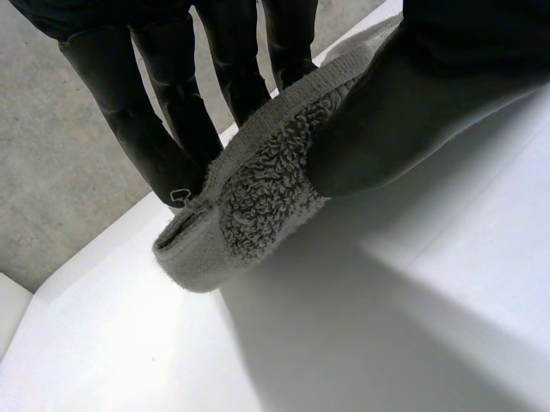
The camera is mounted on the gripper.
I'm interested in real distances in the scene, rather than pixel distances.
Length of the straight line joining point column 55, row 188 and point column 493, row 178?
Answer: About 62.9cm.
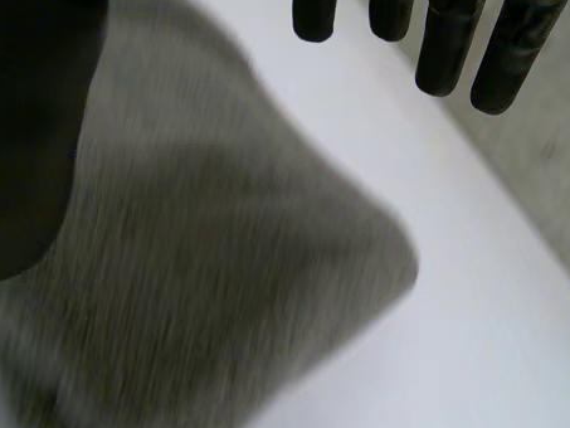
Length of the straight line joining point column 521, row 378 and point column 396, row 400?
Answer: About 15.7cm.
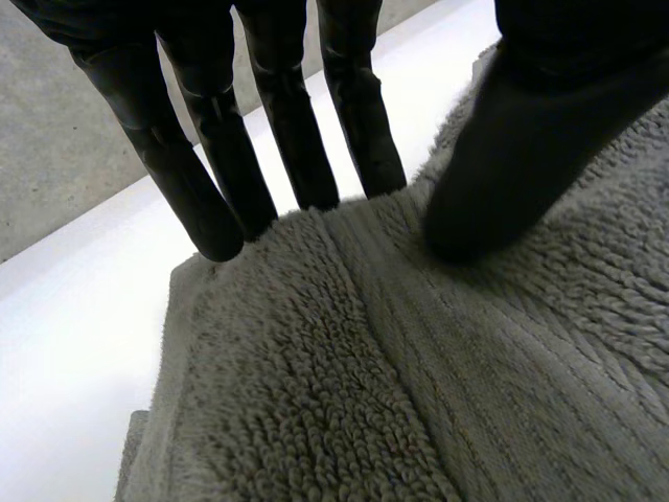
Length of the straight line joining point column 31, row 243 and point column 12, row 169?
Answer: About 8.5cm.
